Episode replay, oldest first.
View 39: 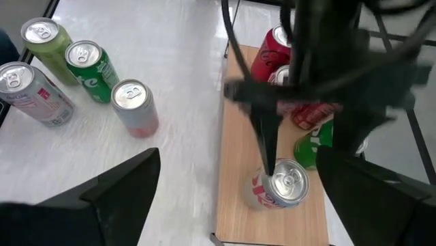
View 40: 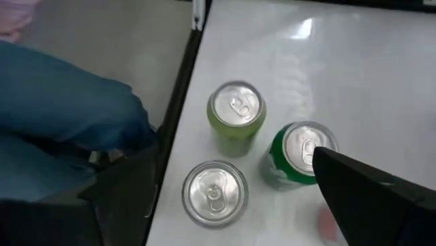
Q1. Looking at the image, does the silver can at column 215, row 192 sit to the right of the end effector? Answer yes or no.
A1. No

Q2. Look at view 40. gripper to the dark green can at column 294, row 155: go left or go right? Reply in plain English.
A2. Pretty sure it's right.

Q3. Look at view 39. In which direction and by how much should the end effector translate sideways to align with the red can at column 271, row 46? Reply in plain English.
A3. 8.2 cm right, roughly.

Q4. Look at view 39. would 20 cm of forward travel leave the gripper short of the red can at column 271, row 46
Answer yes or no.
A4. Yes

